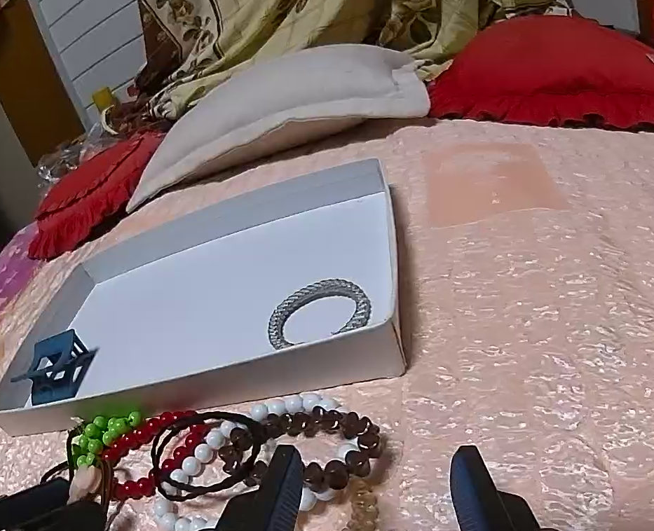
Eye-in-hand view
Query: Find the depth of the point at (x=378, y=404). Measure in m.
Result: 0.188
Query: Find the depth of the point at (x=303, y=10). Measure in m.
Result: 0.903
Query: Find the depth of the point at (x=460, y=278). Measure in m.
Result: 0.241
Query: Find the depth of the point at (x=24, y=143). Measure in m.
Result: 1.340
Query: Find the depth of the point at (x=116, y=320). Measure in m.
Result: 0.349
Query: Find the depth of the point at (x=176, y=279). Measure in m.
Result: 0.366
